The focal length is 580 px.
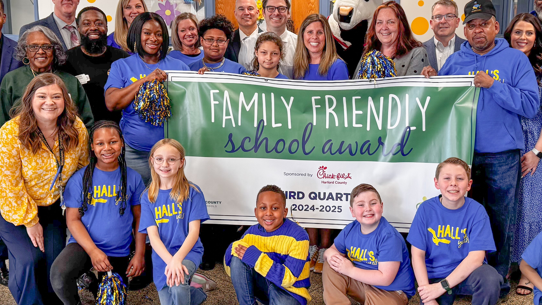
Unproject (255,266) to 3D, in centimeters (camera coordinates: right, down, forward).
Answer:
(-7, 55, 281)

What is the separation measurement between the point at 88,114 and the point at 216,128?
0.70m

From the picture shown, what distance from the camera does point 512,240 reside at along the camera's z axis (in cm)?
320

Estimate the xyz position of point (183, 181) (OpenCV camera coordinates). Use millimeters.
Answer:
(-438, 143, 2943)

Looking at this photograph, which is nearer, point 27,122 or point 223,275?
point 27,122

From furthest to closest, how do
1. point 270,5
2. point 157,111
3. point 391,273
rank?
point 270,5
point 157,111
point 391,273

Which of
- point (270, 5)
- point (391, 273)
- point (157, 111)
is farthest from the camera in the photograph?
point (270, 5)

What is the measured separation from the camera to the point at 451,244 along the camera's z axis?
275 centimetres

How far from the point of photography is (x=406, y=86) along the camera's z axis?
10.2ft

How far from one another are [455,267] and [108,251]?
5.65ft

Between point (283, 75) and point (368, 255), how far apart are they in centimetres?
129

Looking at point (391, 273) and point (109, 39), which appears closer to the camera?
point (391, 273)

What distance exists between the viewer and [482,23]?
2.97 metres

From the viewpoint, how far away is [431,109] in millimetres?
3060

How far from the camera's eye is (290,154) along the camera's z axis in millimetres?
3235

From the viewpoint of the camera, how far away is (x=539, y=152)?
3.11 meters

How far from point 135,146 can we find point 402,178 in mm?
1537

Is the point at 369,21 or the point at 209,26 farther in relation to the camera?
the point at 369,21

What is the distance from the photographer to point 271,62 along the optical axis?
330cm

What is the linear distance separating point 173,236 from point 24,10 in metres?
4.87

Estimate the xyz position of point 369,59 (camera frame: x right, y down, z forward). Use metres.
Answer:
(0.55, -0.52, 3.18)

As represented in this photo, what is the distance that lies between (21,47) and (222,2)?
3203 mm

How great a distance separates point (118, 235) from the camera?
2974 millimetres
